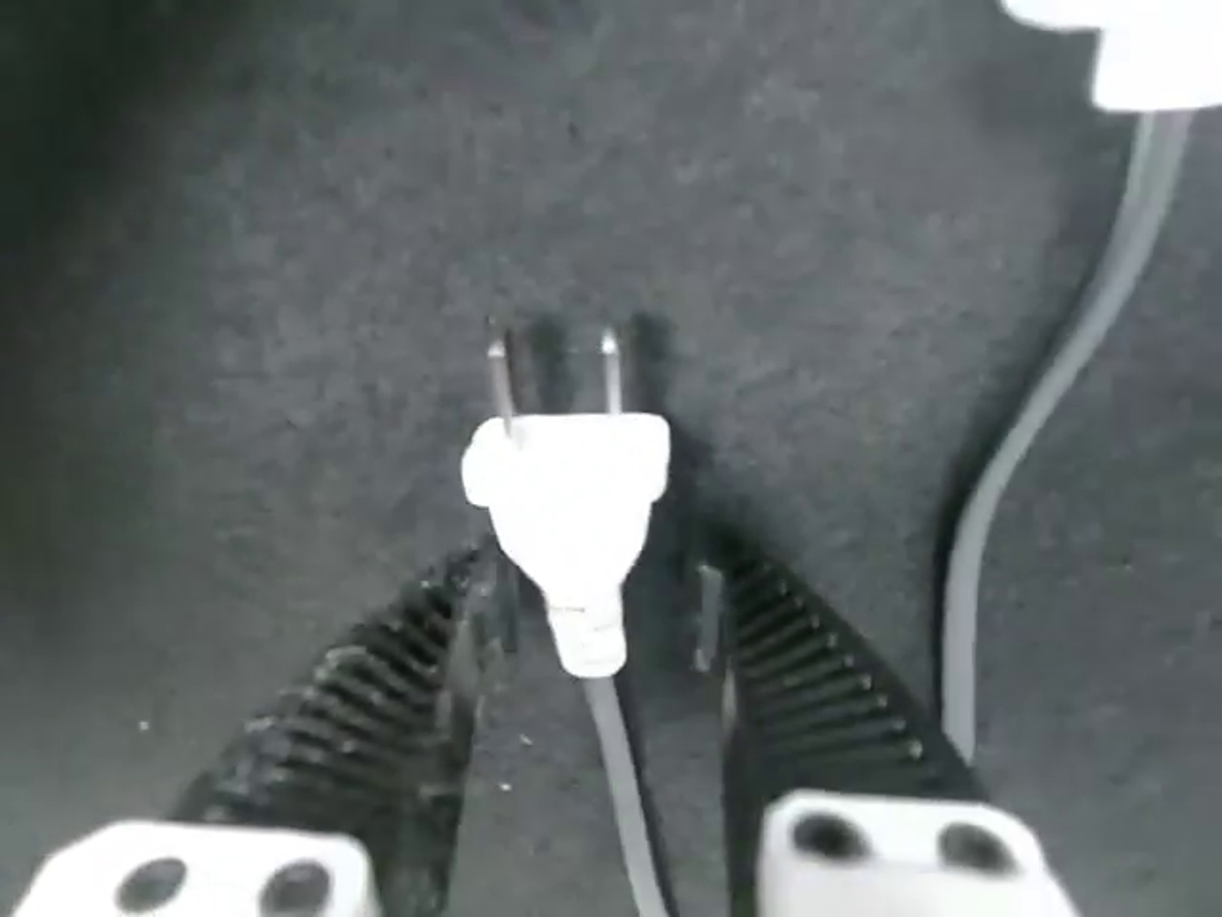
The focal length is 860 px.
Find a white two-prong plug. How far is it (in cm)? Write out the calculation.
Location: (569, 486)
Edges: (463, 474), (649, 517)
Size in the image = sqrt((649 - 463)^2 + (517 - 474)^2) = 191 px
True size ≈ 2.4 cm
Distance from the camera = focal length * true size / size in the image = 860 * 2.4 / 191 = 10.8 cm
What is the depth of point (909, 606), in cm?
12.0
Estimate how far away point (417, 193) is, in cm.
9.6
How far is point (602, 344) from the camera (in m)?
0.103
